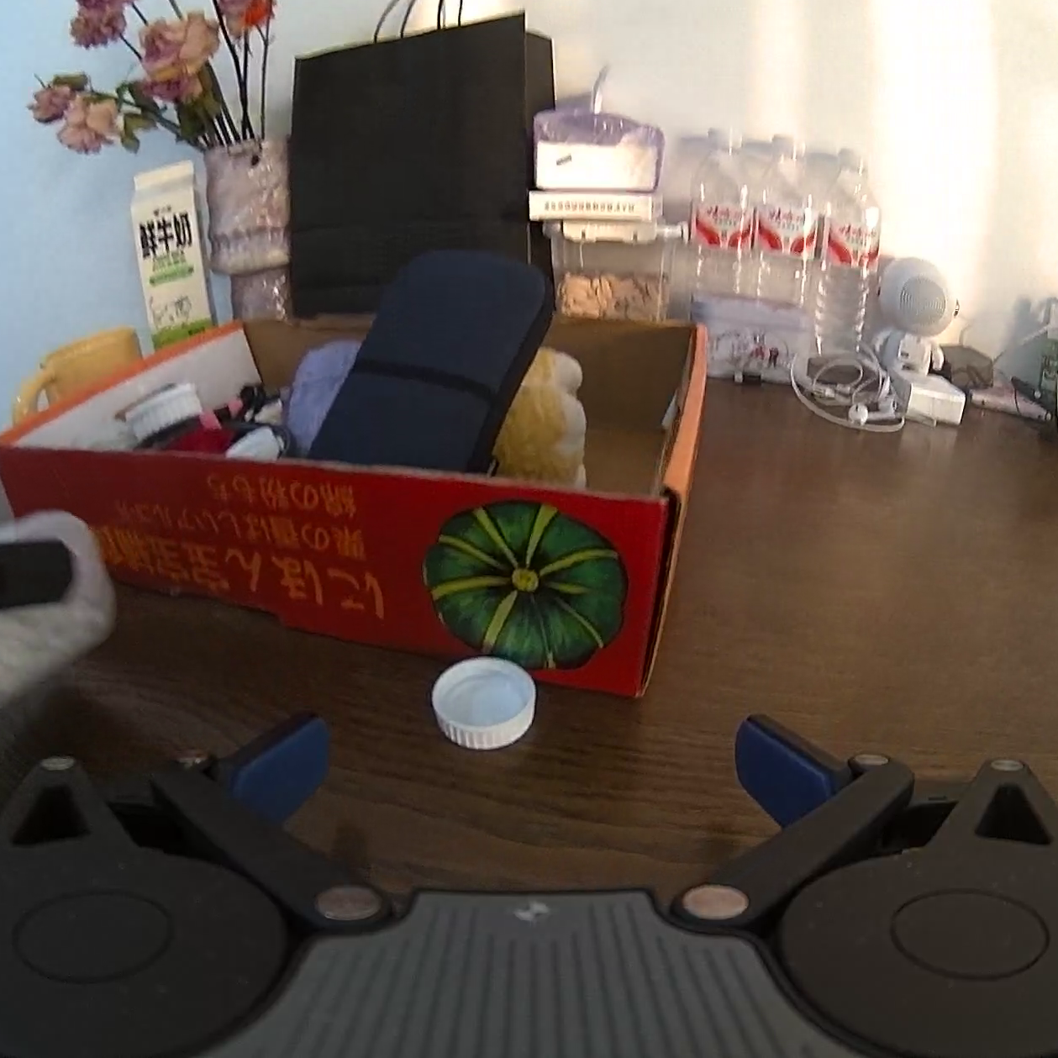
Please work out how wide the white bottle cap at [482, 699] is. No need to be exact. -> I'd say 3 cm.
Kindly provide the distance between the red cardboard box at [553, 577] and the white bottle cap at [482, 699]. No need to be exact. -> That's roughly 4 cm.
